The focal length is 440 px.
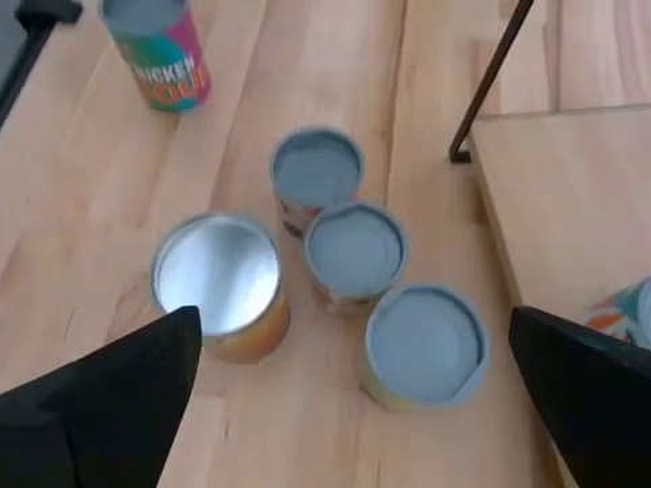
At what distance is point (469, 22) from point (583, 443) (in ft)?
1.470

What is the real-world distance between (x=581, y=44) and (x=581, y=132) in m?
0.158

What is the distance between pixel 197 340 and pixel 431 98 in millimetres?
355

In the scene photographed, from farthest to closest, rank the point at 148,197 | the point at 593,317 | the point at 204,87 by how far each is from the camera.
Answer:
the point at 204,87 > the point at 148,197 > the point at 593,317

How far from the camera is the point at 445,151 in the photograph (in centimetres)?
37.5

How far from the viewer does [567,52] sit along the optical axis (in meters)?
0.423

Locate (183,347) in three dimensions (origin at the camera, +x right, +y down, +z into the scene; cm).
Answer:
(-3.1, 2.2, 9.4)

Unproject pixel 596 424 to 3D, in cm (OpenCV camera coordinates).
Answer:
(4.9, 3.3, 7.9)

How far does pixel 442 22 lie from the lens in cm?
43.6

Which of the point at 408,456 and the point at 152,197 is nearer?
the point at 408,456

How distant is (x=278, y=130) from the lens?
38.0 centimetres

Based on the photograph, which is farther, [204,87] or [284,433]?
[204,87]

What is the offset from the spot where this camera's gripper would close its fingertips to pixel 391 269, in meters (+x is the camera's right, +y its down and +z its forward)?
(0.032, -0.003, 0.168)

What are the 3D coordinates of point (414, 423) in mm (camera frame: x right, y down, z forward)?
(59, 119, 290)

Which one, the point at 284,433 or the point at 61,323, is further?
the point at 61,323

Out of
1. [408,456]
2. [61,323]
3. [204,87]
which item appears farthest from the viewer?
[204,87]

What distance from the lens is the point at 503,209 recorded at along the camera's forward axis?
0.994 ft

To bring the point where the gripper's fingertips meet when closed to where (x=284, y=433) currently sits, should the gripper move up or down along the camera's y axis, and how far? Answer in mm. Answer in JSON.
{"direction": "down", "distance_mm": 104}

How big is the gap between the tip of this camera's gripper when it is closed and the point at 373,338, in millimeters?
128

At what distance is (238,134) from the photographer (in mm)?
377

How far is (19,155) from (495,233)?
384 mm

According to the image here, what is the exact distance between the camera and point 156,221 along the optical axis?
0.343m

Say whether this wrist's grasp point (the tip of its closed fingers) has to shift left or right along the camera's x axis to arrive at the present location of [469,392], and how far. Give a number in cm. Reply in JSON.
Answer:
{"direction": "right", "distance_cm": 6.3}

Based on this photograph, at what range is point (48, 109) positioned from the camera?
1.255 feet

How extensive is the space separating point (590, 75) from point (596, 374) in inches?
16.92

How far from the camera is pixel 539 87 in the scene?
0.405m
